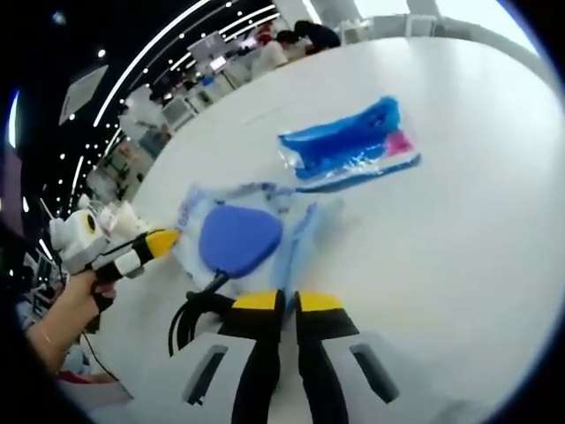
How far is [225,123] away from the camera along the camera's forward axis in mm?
468

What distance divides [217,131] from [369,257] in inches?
18.99

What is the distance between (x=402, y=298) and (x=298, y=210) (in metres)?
0.112

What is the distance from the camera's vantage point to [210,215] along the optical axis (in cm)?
21.3

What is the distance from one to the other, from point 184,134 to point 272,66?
1641 millimetres

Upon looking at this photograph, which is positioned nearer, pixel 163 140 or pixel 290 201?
pixel 290 201

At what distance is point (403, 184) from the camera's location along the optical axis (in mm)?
138

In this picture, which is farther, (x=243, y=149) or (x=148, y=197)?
(x=148, y=197)

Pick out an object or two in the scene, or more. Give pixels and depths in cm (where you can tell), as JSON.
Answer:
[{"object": "table", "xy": [459, 247]}, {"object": "coil", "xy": [190, 320], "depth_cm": 12.7}]

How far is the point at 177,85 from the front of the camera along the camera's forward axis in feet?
7.648

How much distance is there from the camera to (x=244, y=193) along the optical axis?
0.212 m

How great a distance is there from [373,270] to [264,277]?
8.3 centimetres

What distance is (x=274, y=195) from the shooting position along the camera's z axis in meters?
0.190

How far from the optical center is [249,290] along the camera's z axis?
0.141 metres

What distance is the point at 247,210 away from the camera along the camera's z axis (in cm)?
19.0

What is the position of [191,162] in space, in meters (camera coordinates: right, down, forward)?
(-0.233, -0.114, 0.408)

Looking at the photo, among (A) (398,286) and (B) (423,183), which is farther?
(B) (423,183)

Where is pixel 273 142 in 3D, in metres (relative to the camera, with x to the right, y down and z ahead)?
(-0.020, -0.100, 0.270)
